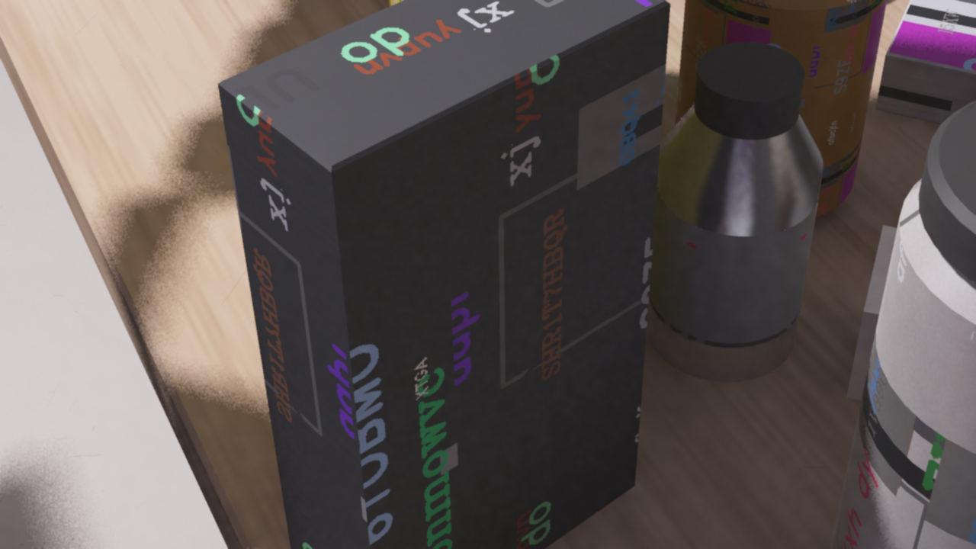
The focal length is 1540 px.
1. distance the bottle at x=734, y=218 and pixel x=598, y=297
approximately 0.072 m
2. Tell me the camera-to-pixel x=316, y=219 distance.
approximately 0.312 m
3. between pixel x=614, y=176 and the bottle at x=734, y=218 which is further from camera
the bottle at x=734, y=218
